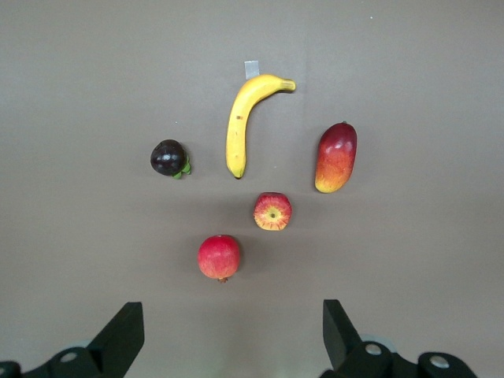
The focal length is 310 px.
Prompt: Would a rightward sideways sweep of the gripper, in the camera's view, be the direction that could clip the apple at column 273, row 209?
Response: yes

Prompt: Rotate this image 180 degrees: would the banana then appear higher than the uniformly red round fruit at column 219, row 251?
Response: no

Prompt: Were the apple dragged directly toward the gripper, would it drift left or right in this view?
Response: left

